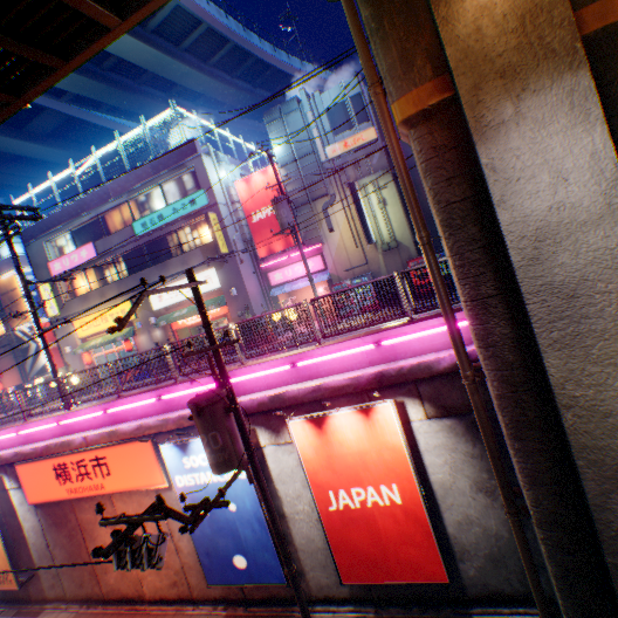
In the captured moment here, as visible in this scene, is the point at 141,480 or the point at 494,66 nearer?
the point at 494,66

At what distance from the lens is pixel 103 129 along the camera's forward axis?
132 ft

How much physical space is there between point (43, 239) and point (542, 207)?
3082 cm

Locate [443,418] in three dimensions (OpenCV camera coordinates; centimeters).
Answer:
(311, 253, 898)

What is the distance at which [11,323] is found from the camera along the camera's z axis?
32.5 metres

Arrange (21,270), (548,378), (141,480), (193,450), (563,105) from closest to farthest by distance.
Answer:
1. (563,105)
2. (548,378)
3. (193,450)
4. (141,480)
5. (21,270)

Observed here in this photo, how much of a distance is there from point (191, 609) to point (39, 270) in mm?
24972

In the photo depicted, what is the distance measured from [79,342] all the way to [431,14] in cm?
2916

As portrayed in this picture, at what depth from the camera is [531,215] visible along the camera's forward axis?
17.6 ft

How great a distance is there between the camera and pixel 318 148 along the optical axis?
20.7 m

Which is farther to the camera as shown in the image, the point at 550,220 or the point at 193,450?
the point at 193,450

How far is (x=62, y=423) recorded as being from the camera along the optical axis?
13100 millimetres

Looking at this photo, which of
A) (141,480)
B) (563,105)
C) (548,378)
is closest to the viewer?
(563,105)

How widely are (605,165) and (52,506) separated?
60.6 feet

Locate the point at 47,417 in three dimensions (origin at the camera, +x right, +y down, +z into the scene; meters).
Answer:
(-9.69, 3.97, 13.73)

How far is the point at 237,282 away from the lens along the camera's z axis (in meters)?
22.1

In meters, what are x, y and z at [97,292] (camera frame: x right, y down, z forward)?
(-14.69, -1.24, 25.48)

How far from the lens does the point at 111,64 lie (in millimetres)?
28912

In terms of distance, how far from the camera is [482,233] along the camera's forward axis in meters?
5.92

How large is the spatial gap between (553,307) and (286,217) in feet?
47.7

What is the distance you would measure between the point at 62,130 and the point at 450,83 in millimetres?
45451

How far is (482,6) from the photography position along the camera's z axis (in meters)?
5.05

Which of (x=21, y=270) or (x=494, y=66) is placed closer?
(x=494, y=66)
